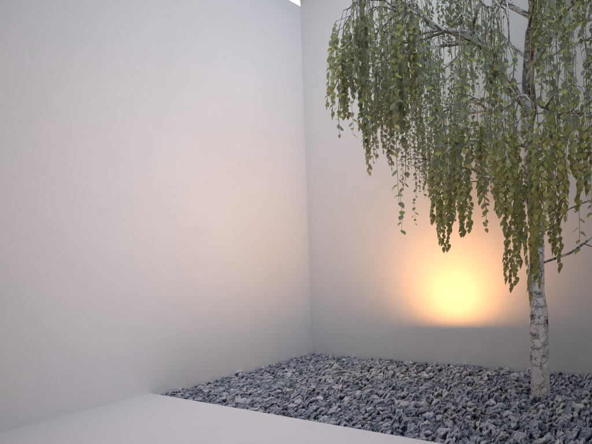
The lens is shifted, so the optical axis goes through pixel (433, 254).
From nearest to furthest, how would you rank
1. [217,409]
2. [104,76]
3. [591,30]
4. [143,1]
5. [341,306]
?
[591,30] < [217,409] < [104,76] < [143,1] < [341,306]

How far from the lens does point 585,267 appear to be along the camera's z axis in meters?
3.21

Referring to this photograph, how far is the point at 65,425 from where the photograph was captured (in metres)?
2.63

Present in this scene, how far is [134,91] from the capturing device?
3.22 meters

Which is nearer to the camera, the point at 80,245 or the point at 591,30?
the point at 591,30

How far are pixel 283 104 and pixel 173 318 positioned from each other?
80.9 inches

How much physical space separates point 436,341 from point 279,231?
1682mm

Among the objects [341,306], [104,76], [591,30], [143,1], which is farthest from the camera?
[341,306]

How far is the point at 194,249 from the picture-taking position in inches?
139

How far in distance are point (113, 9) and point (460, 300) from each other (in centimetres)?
305

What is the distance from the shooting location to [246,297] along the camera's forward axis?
12.8 feet

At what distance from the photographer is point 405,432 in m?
2.36

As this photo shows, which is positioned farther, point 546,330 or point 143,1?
point 143,1

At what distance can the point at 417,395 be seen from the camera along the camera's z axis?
2.93m

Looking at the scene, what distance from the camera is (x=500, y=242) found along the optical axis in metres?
3.52

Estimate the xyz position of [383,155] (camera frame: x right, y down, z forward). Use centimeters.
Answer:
(-43, -83, 405)

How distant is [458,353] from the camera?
12.2 ft

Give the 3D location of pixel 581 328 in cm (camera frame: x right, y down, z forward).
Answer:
(100, 49, 323)

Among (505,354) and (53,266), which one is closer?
(53,266)

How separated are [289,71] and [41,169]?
219 cm

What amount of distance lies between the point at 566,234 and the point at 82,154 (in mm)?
3079

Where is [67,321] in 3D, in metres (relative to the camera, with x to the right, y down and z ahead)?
(-2.13, 0.39, 2.84)

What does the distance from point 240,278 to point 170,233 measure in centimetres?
66
